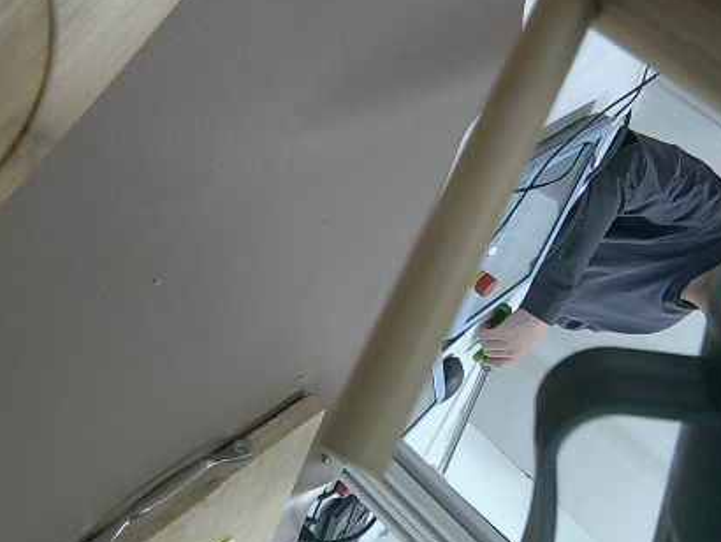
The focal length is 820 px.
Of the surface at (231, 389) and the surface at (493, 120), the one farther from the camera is the surface at (231, 389).
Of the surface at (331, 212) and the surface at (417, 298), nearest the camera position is the surface at (417, 298).
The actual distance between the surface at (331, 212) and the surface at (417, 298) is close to 30.1 centimetres.
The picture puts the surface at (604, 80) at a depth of 94.8 centimetres.
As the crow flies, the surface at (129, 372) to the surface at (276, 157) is 11.5 centimetres.
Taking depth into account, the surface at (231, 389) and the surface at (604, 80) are 67.2 centimetres apart.
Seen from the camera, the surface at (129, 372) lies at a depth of 36.8 centimetres.
